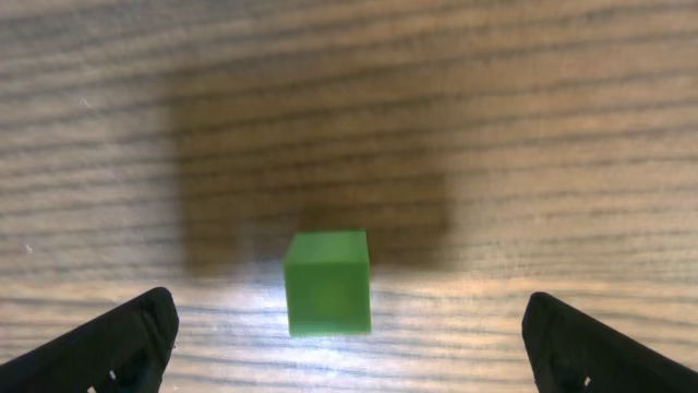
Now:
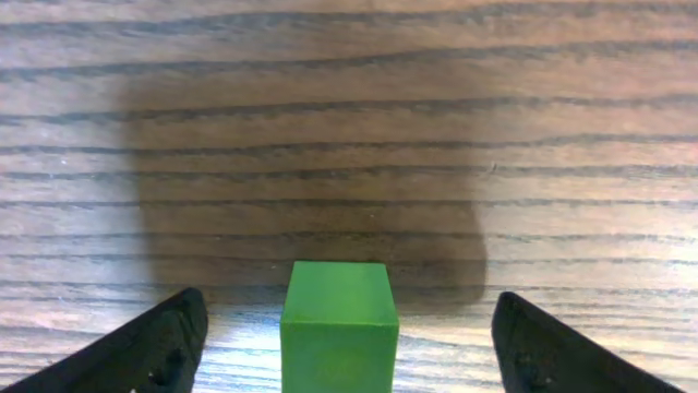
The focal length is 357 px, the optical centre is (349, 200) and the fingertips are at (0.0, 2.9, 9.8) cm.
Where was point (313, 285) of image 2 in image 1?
[306, 243]
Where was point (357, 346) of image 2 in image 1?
[336, 278]
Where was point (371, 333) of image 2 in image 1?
[348, 267]
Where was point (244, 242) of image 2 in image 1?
[257, 223]
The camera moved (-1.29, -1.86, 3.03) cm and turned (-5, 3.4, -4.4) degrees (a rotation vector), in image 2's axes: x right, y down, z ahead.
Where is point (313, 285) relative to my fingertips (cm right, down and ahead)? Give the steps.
Match in image 1: (306, 243)
Lens distortion: small
Without the rotation = (306, 243) rotated by (5, -3.4, 4.4) degrees = (283, 208)
Shift in y = 208 - 285 = -77 px
Pixels from centre = 208 - 200 = 8 px
Depth = (focal length * move down - pixels from centre * move ahead) / shift = (357 * (-1.86) - 8 * 3.03) / (-77) = (-664.02 - 24.24) / (-77) = -688.26 / (-77) = 8.9 cm
Right of the camera = (x - centre x) * depth / focal length = (313 - 349) * 8.9 / 357 = -0.9 cm
Down from the camera = (y - centre y) * depth / focal length = (285 - 200) * 8.9 / 357 = 2.1 cm
From the fingertips = (right, down, depth) - fingertips = (-0.9, 2.1, 8.9) - (0.0, 2.9, 9.8) = (-0.9, -0.8, -0.9) cm
Is that point where the fingertips would close? maybe
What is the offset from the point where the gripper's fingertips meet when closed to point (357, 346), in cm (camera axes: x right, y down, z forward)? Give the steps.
Match in image 1: (336, 278)
Lens distortion: small
Without the rotation = (336, 278) rotated by (5, -3.4, 4.4) degrees = (310, 244)
Shift in y = 244 - 346 = -102 px
Pixels from centre = 244 - 200 = 44 px
Depth = (focal length * move down - pixels from centre * move ahead) / shift = (357 * (-1.86) - 44 * 3.03) / (-102) = (-664.02 - 133.32) / (-102) = -797.34 / (-102) = 7.8 cm
Right of the camera = (x - centre x) * depth / focal length = (357 - 349) * 7.8 / 357 = 0.2 cm
Down from the camera = (y - centre y) * depth / focal length = (346 - 200) * 7.8 / 357 = 3.2 cm
From the fingertips = (right, down, depth) - fingertips = (0.2, 3.2, 7.8) - (0.0, 2.9, 9.8) = (0.2, 0.3, -2.0) cm
Is that point where the fingertips would close? yes
